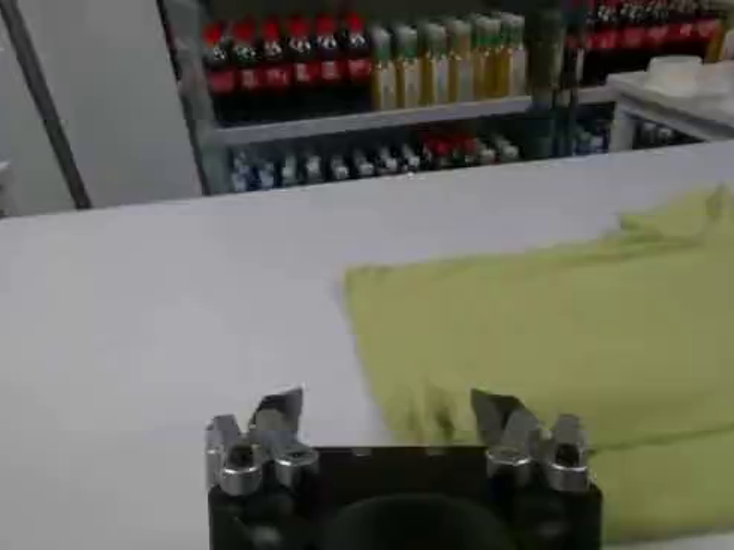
Measure how much further back point 272,78 is relative to point 99,426.
0.97 meters.
Measure how far point 121,520 and point 99,426 are from each other.
0.08 meters.
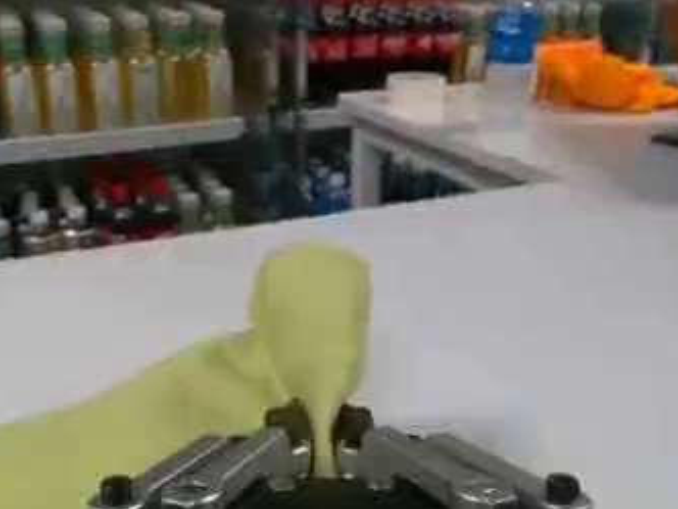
Measure how much further back point 70,240 is relative to point 433,297.
0.73 meters.
Measure how far point 9,52 and point 70,240 are from each other.
0.34 meters.
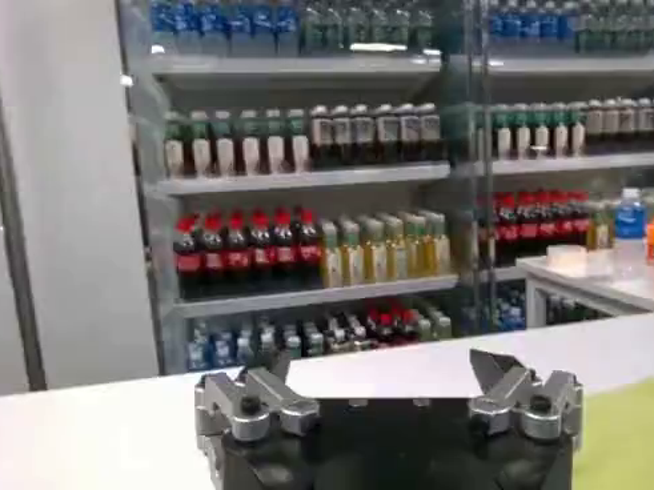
Measure how much further back point 112,215 is relative to point 216,165.
0.50 meters.
Measure how far point 161,75 and point 112,215 are from each other.
0.74 meters.
